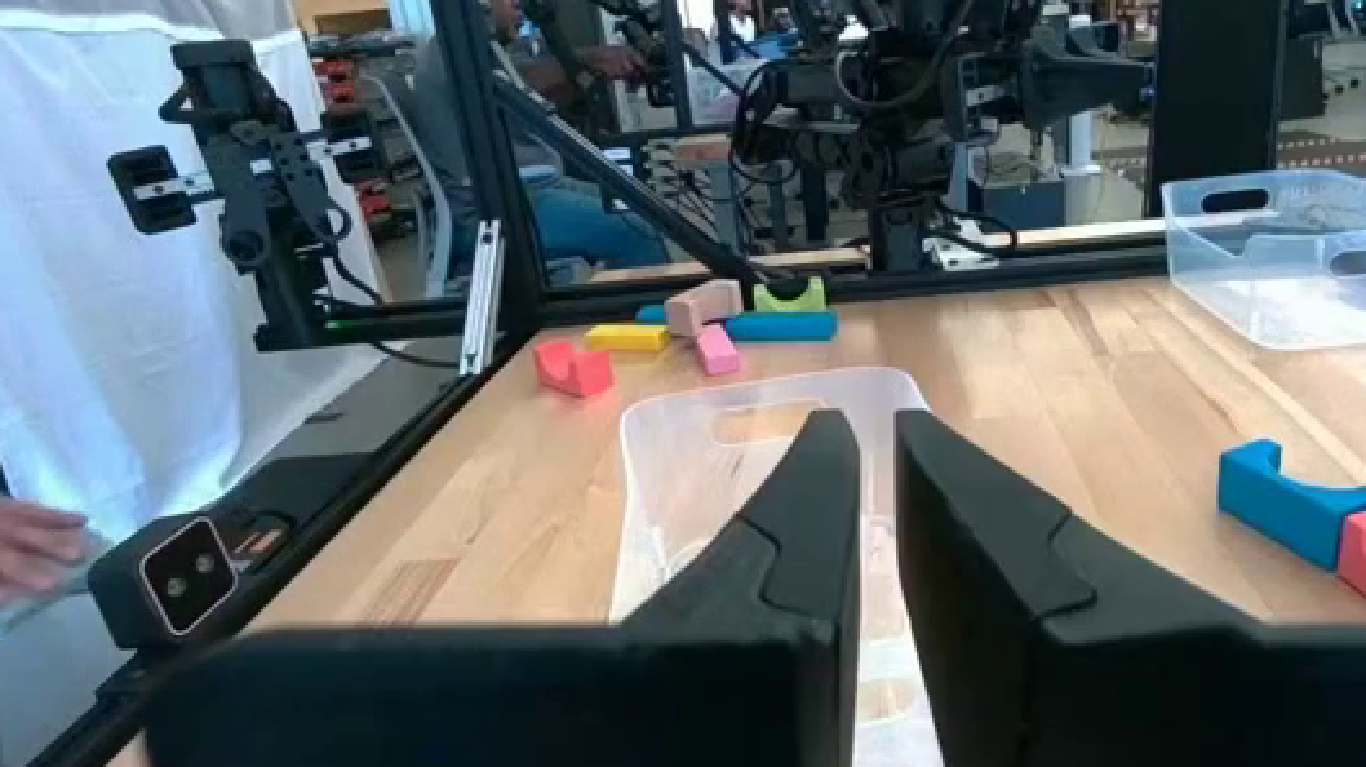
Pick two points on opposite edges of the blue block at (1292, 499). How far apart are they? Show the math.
Actual size ≈ 5.9 cm
Endpoints: (1218, 463), (1341, 524)
Size in pixels = √((1341 - 1218)² + (524 - 463)²) = 137 px
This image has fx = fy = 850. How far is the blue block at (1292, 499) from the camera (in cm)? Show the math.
Distance = focal length · actual size / size in pixels = 850 · 5.9 / 137 = 36.6 cm
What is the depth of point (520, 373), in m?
0.69
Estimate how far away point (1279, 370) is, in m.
0.54
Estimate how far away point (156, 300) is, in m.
1.93
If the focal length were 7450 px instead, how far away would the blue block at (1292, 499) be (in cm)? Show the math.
Distance = focal length · actual size / size in pixels = 7450 · 5.9 / 137 = 320.8 cm
